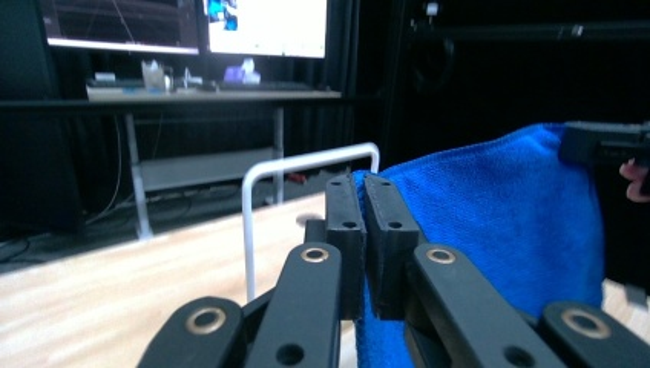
Question: Identify whichever of the spot at pixel 184,319 and the blue cloth at 498,213 lies farther from the camera.
Answer: the blue cloth at 498,213

Question: Along the viewing direction, how far away is the spot at pixel 278,147? Round it.
Answer: 191 cm

Question: Can you measure the blue cloth at 498,213 to the spot at pixel 278,147? Round it.
Answer: 175 cm

Question: Determine whether the spot at pixel 453,19 is located at a distance greater than 60 cm from the camera.
Answer: yes

Question: Distance of the spot at pixel 65,36 from the lens? Round it.
Answer: 123 cm

Question: From this vantage point, how far off is the spot at pixel 276,92? Round it.
Answer: 145 cm

